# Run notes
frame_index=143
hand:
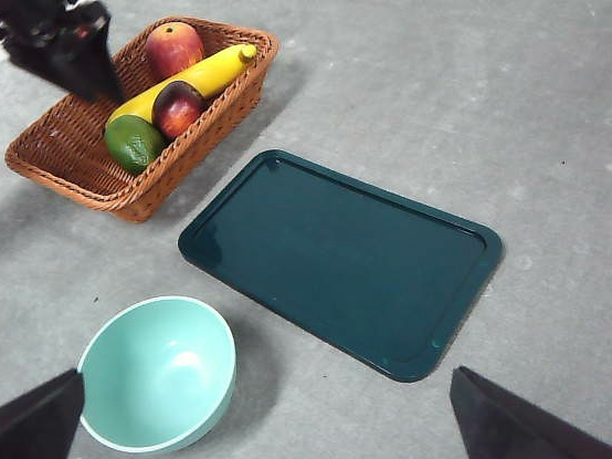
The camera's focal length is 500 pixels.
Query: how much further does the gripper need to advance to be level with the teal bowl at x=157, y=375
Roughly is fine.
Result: 24 centimeters
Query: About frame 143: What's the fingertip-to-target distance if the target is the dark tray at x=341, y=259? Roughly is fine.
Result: 33 centimeters
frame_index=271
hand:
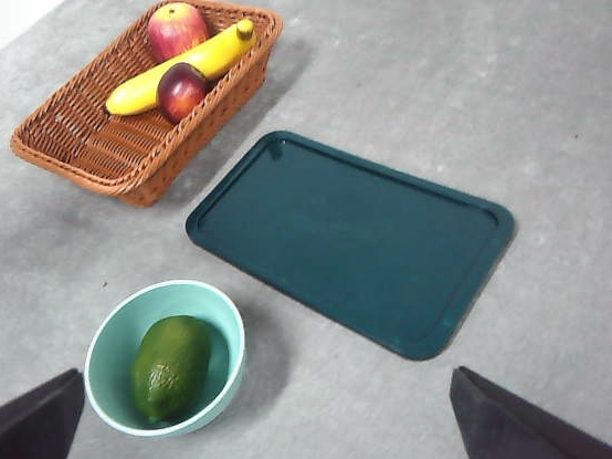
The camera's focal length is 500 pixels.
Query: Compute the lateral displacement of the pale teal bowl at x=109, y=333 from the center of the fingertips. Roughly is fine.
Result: 12 centimeters left
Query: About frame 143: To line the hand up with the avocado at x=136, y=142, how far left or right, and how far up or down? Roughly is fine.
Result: 13 centimeters left, 0 centimeters up
